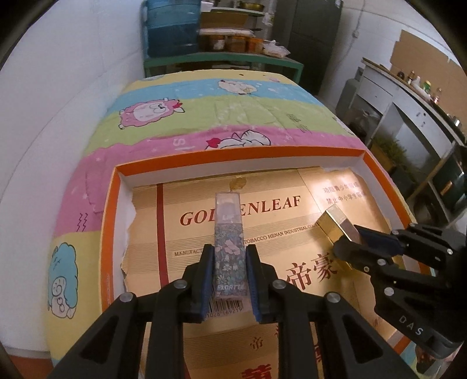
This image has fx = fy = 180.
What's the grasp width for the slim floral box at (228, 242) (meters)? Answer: 0.019
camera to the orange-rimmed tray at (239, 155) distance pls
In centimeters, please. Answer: 16.0
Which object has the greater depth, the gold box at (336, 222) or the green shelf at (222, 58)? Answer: green shelf
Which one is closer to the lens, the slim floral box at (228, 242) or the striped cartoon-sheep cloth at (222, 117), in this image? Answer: slim floral box
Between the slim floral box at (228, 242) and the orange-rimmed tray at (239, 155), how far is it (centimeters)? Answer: 8.4
